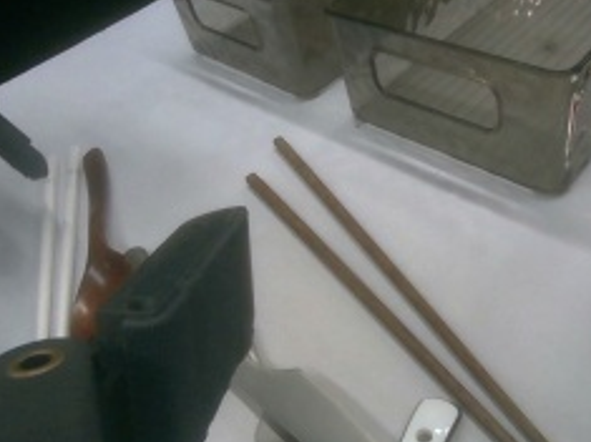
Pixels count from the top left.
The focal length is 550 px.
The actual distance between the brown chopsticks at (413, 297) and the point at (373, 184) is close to 8.4 centimeters.
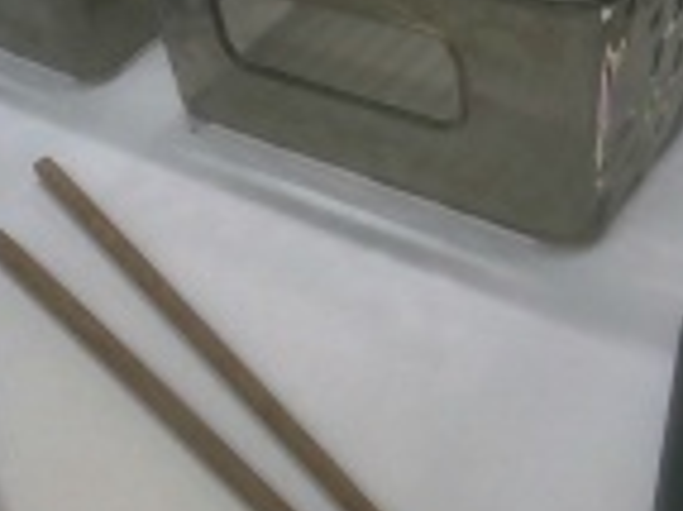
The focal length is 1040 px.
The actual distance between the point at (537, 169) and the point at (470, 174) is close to 2.1 centimeters.
